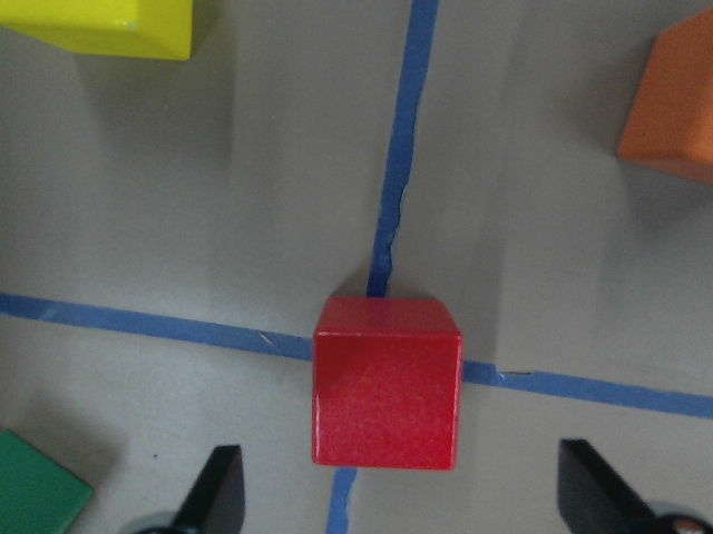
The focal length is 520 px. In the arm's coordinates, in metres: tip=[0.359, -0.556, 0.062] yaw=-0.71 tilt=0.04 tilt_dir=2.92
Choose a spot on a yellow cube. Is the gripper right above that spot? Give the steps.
Yellow cube: pixel (137, 28)
Going straight down, the gripper lands at: (396, 437)
Gap right in the picture: about -0.077 m
Gap up in the picture: about 0.134 m
Picture right, in the arm's axes = (cos(yaw), sin(yaw)) = (cos(-0.71), sin(-0.71)) = (0.758, -0.652)
Picture up, in the arm's axes = (-sin(yaw), cos(yaw)) = (0.652, 0.758)
Move = gap right * picture right + gap up * picture up = -0.077 * (0.758, -0.652) + 0.134 * (0.652, 0.758) = (0.029, 0.152) m
New position = tip + move = (0.359, -0.556) + (0.029, 0.152) = (0.388, -0.404) m
Length of the move = sqrt(0.029^2 + 0.152^2) = 0.155 m
Lined up (within 0.02 m)? 0.155 >= 0.02, so no
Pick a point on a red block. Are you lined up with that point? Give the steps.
Red block: pixel (387, 372)
Going straight down, the gripper lands at: (396, 437)
Gap right in the picture: about -0.003 m
Gap up in the picture: about 0.023 m
Picture right, in the arm's axes = (cos(yaw), sin(yaw)) = (cos(-0.71), sin(-0.71)) = (0.758, -0.652)
Picture up, in the arm's axes = (-sin(yaw), cos(yaw)) = (0.652, 0.758)
Move = gap right * picture right + gap up * picture up = -0.003 * (0.758, -0.652) + 0.023 * (0.652, 0.758) = (0.013, 0.019) m
New position = tip + move = (0.359, -0.556) + (0.013, 0.019) = (0.372, -0.537) m
Length of the move = sqrt(0.013^2 + 0.019^2) = 0.023 m
Lined up (within 0.02 m)? 0.023 >= 0.02, so no
